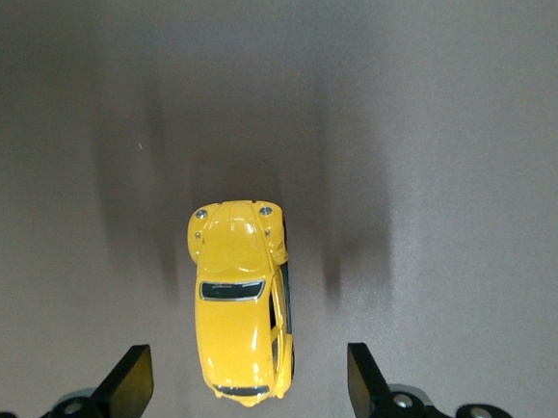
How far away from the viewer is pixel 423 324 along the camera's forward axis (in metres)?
0.187

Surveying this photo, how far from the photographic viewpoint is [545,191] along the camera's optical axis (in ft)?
0.569

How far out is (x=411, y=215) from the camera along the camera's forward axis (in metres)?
0.182

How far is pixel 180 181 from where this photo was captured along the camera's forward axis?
7.63 inches

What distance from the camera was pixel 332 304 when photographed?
192mm

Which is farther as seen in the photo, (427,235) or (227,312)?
(427,235)

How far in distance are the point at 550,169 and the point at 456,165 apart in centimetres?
4.2

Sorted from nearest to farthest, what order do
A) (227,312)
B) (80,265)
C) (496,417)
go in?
(496,417) < (227,312) < (80,265)

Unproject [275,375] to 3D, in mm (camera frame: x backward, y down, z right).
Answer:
(-167, 75, -2)

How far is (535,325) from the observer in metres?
0.181

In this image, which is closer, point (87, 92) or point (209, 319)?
point (209, 319)

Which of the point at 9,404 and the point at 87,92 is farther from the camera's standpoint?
the point at 9,404

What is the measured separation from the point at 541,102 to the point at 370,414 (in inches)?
6.09

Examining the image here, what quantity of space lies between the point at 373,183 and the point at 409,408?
0.106 metres

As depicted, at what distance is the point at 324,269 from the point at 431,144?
0.079m

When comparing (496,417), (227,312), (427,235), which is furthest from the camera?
(427,235)

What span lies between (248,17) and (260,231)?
0.104 metres

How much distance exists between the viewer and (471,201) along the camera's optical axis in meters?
0.178

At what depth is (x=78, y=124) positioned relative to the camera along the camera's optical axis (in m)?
0.197

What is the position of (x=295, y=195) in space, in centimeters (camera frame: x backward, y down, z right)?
(-18.8, -0.7, 0.8)

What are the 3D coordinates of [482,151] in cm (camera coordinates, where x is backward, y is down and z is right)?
(-17.5, -2.7, 9.5)

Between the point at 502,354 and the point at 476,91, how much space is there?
0.129m

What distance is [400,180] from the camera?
18.1 centimetres
